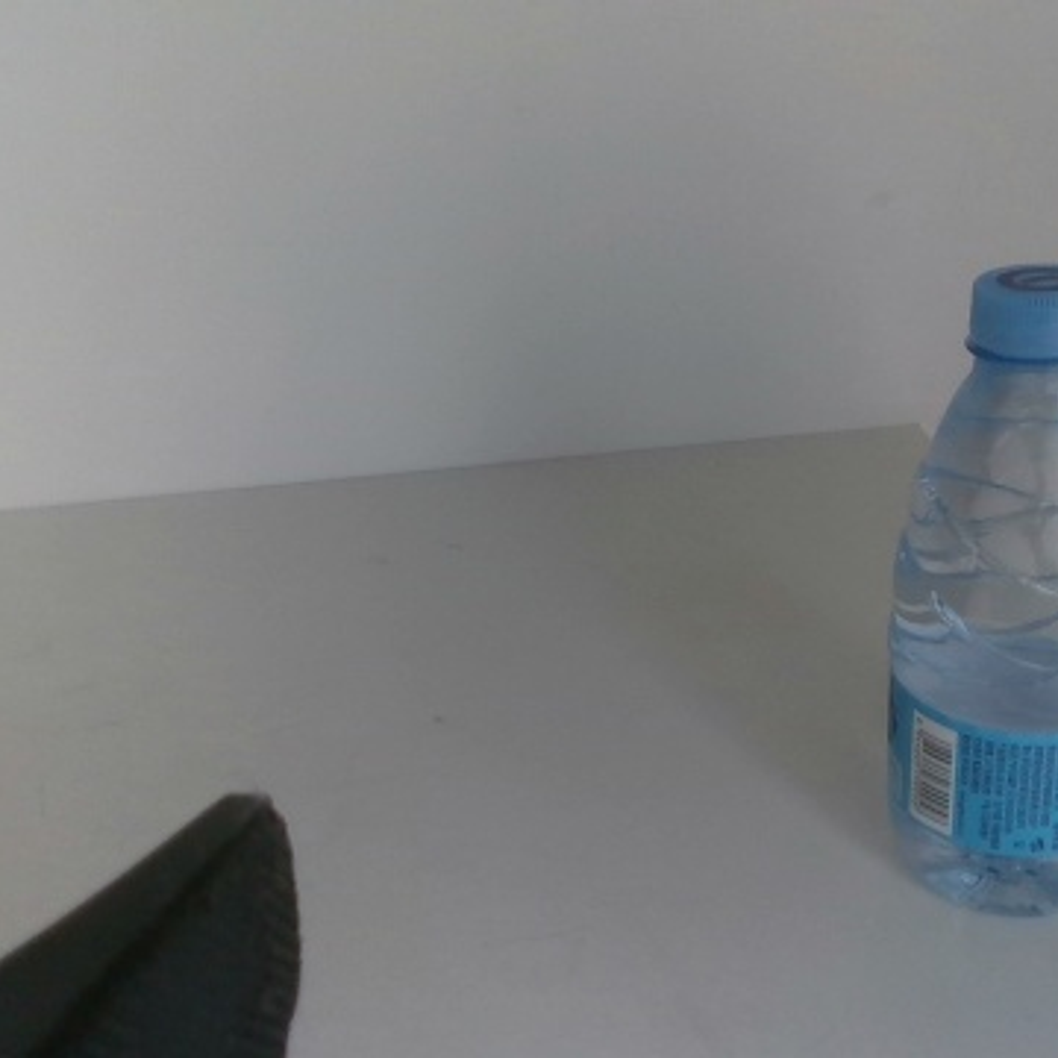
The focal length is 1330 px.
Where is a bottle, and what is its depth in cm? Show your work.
Position in the image: (1024, 618)
Opposite edges: (1025, 265), (1025, 912)
Span in pixels = 912 − 265 = 647 px
Actual span ≈ 16.3 cm
Distance from the camera = focal length × actual span / span in pixels = 1330 × 16.3 / 647 = 33.5 cm
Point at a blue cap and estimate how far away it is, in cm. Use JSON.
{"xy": [1044, 312], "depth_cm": 29.7}
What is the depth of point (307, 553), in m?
0.567
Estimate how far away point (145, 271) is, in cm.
58.8
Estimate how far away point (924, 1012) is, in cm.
32.0
